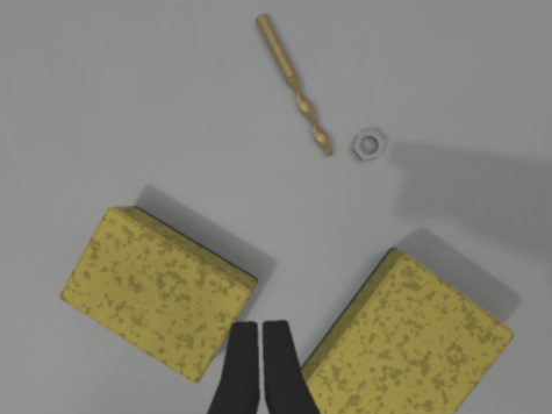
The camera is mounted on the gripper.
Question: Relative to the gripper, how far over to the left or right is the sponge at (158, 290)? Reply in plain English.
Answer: 53 millimeters left, roughly.

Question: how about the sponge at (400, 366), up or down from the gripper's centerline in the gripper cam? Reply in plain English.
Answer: Down, as the camera sees it.

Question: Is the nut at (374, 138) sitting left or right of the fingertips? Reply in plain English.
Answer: Right, that's it.

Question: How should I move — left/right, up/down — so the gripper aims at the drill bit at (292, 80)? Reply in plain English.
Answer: Slide 24 millimeters right and 18 millimeters up.

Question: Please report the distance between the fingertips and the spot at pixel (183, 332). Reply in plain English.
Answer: I'd put it at 135 millimeters.

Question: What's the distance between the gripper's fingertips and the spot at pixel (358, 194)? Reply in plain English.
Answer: Something like 166 millimeters.

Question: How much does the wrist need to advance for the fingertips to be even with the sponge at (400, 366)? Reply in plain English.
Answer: Estimated 69 millimeters.

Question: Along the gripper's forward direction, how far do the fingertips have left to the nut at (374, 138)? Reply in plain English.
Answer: 158 millimeters along the approach axis.

